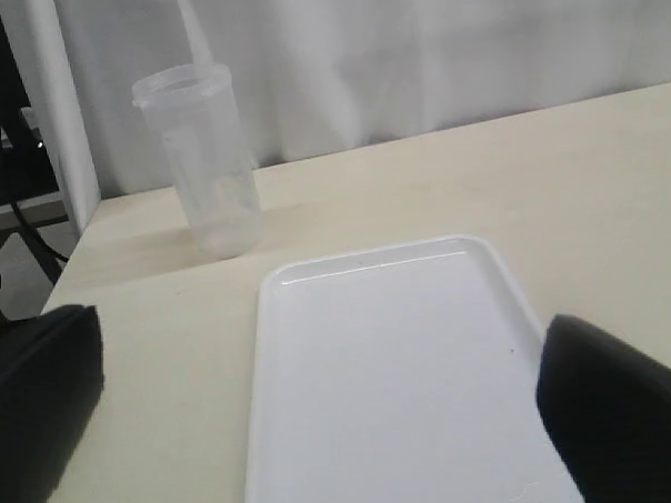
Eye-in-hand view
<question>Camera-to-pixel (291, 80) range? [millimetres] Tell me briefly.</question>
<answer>Pixel (291, 80) lies at roughly 628mm from the camera.</answer>
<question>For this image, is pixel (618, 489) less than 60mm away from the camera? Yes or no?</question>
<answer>no</answer>
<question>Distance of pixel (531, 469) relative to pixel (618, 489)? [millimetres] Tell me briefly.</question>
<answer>The Euclidean distance from pixel (618, 489) to pixel (531, 469) measures 227mm.</answer>
